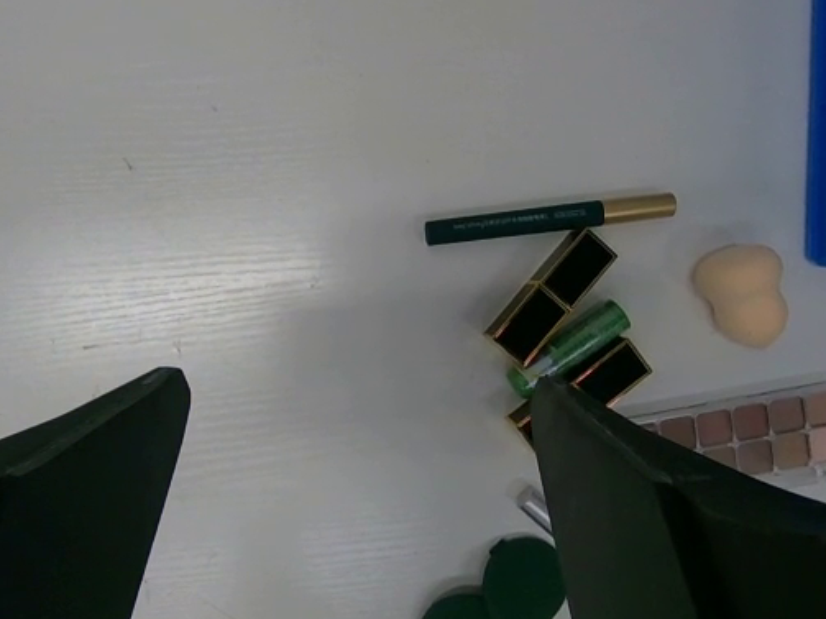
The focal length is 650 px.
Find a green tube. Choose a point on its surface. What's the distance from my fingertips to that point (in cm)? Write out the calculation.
Where the fingertips would meet: at (354, 387), depth ~ 14.9 cm
Green tube: at (605, 320), depth ~ 33.0 cm
Ahead = object depth - fingertip depth = 33.0 - 14.9 = 18.1 cm
Right of the fingertips ~ 12.1 cm
Down from the fingertips ~ -1.3 cm
Straight-line distance = sqrt(ahead**2 + right**2 + down**2) = sqrt(18.1**2 + 12.1**2 + (-1.3)**2) = 21.8 cm
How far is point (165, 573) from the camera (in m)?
0.343
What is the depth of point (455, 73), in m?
0.335
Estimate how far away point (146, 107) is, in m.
0.328
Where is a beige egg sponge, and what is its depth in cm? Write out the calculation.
Position in the image: (736, 279)
Edge pixels: (734, 245), (746, 344)
Size in pixels = sqrt((746 - 734)**2 + (344 - 245)**2) = 100 px
Real size ~ 5.2 cm
Distance = focal length * real size / size in pixels = 650 * 5.2 / 100 = 33.8 cm
